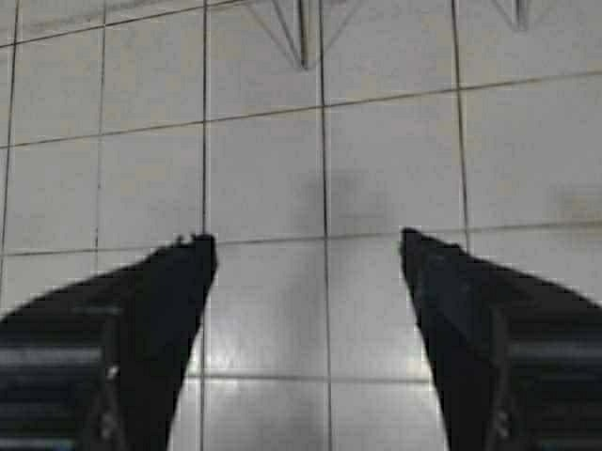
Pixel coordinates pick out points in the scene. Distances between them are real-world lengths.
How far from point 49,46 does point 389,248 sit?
101.3 centimetres

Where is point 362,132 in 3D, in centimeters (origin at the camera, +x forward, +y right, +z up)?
(122.6, 7.1, 16.1)

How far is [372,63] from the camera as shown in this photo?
1.245 m

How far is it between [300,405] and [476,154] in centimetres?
58.9

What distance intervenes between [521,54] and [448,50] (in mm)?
140

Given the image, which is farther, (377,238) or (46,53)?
(46,53)

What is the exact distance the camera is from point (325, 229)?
1219 mm

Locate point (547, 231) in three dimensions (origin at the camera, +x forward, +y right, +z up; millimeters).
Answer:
(1089, 396, -34)

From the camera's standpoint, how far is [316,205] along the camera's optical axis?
1233 mm

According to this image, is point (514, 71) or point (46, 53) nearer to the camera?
point (514, 71)

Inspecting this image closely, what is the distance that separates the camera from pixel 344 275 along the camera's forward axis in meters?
1.192

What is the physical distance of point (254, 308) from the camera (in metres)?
1.239

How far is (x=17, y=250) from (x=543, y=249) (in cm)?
119.5

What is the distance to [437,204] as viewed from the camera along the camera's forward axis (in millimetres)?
1157

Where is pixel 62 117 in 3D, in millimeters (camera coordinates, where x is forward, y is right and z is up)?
(1477, -645, 232)

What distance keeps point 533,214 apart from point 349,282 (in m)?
0.367

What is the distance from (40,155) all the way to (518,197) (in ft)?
3.670

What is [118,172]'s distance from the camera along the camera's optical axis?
4.614ft

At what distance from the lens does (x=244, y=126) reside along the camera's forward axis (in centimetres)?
131.5

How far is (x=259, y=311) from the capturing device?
1.235m
